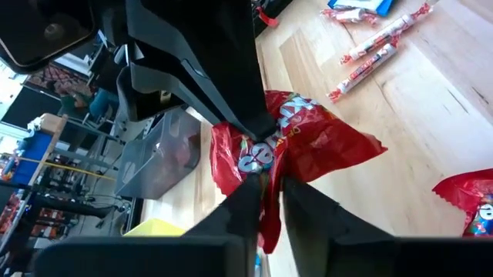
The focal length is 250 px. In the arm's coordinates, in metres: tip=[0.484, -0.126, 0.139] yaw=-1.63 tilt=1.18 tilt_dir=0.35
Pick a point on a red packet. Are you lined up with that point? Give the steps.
Red packet: at (316, 146)
Where the gripper would land if it went straight down: (392, 246)
Gap right in the image ≈ 0.021 m, after correcting for the viewing angle (in raw pixels, the point is left of the landing spot)
Gap up in the image ≈ 0.013 m
Image right, in the arm's axes = (cos(yaw), sin(yaw)) = (cos(-1.63), sin(-1.63)) = (-0.059, -0.998)
Image up, in the arm's axes = (-sin(yaw), cos(yaw)) = (0.998, -0.059)
Move = gap right · image right + gap up · image up = 0.021 · (-0.059, -0.998) + 0.013 · (0.998, -0.059) = (0.012, -0.022) m
Target = tip + move = (0.484, -0.126) + (0.012, -0.022) = (0.496, -0.148) m
Distance to move = √(0.012² + (-0.022)²) = 0.025 m
Lined up (within 0.02 m)? 0.025 ≥ 0.02, so no
